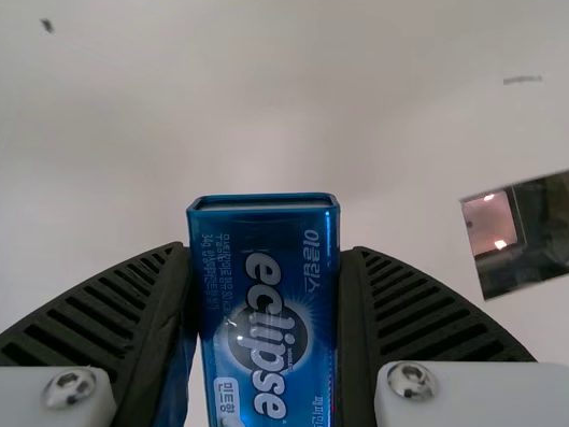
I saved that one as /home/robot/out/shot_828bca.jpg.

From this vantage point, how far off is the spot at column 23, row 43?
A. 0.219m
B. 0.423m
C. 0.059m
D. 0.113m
A
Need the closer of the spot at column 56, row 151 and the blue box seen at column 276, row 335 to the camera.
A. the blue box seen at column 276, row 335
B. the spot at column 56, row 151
A
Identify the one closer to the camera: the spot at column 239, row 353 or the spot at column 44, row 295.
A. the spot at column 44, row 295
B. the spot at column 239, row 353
B
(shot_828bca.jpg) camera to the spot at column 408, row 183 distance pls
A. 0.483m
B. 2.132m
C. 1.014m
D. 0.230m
D
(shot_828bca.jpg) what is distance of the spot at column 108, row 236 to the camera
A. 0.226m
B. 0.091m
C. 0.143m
A
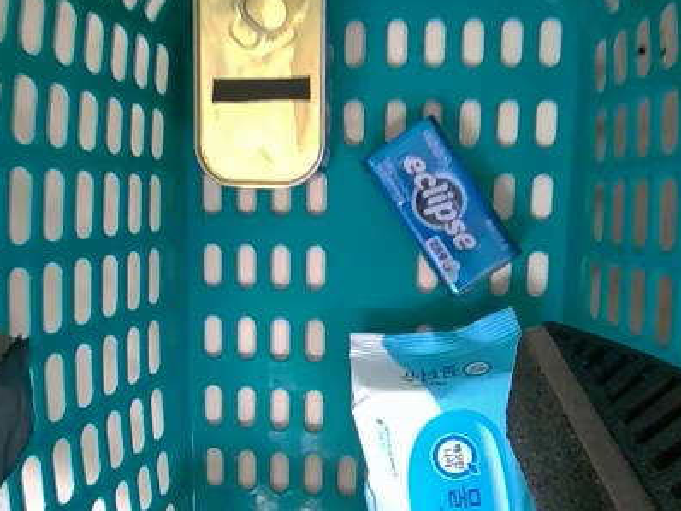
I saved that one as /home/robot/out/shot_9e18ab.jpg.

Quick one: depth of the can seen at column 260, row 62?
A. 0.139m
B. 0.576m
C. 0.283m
C
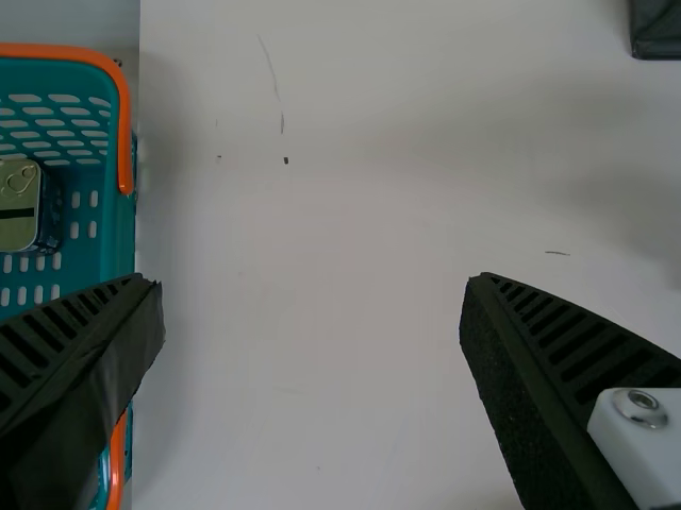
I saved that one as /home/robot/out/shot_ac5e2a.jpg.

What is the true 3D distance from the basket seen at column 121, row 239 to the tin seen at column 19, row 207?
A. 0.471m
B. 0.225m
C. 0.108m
B
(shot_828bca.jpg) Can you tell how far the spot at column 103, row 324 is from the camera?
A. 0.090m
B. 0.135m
A
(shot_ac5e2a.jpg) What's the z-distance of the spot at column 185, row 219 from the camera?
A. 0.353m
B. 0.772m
A
